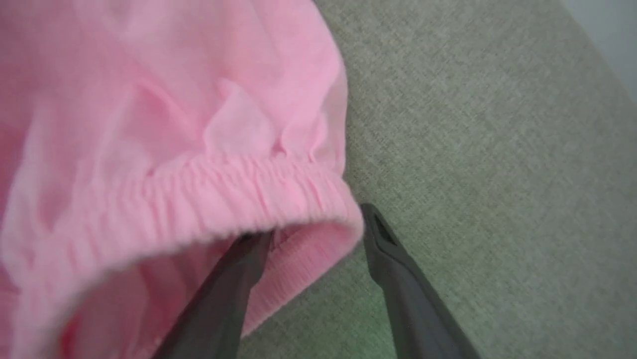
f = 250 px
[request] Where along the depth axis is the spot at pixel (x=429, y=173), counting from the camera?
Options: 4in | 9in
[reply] 4in
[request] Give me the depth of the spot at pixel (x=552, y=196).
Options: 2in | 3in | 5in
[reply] 5in
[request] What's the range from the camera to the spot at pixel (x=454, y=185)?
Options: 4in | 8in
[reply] 4in
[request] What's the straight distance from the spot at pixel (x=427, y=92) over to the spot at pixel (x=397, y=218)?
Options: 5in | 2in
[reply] 2in
